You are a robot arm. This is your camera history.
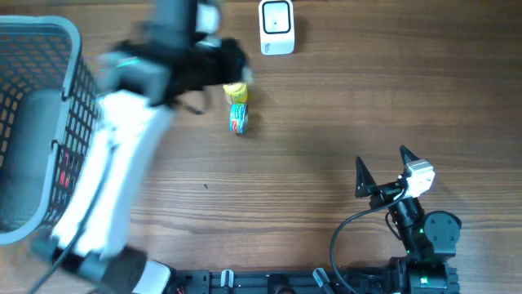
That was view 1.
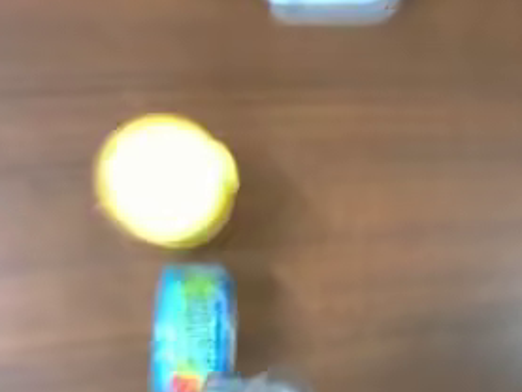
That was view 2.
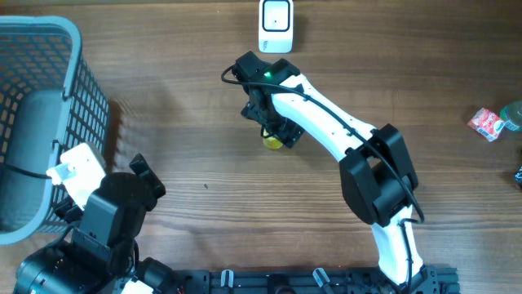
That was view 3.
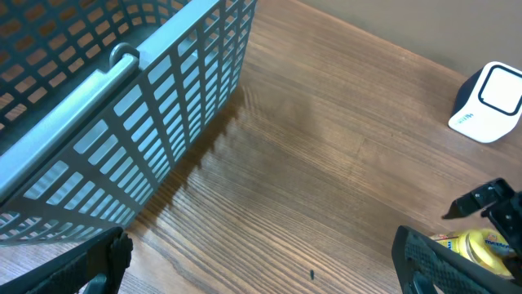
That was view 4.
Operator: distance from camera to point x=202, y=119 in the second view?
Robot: About 0.404 m
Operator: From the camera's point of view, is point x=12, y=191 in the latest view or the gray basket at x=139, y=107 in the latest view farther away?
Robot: The gray basket at x=139, y=107 in the latest view
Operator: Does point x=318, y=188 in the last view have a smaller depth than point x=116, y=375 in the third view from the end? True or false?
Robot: False
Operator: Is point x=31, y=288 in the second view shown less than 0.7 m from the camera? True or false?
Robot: True
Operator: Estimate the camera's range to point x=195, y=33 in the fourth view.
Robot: About 0.246 m
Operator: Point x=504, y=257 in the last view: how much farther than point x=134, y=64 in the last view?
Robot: About 0.125 m
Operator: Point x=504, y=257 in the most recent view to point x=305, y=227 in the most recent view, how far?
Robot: About 0.229 m
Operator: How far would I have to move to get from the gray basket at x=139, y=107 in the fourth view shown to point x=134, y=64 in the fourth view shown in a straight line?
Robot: About 0.063 m
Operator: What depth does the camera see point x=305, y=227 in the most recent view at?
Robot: About 0.403 m
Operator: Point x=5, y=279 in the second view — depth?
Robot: About 0.376 m
